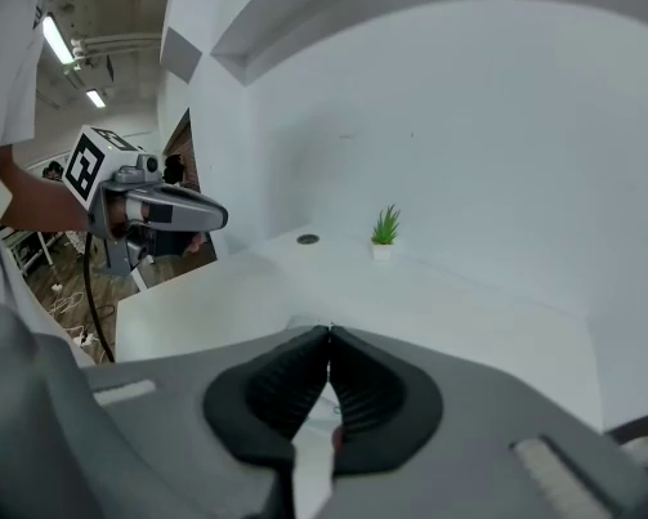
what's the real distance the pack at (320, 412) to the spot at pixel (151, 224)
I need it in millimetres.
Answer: Somewhere around 261 mm.
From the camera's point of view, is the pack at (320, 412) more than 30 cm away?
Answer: no
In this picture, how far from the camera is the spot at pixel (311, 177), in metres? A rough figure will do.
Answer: Approximately 0.60 m.
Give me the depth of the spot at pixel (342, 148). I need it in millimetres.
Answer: That's 467 mm.
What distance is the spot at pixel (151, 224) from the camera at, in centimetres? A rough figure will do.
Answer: Depth: 16 cm.
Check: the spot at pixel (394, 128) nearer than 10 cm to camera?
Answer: no
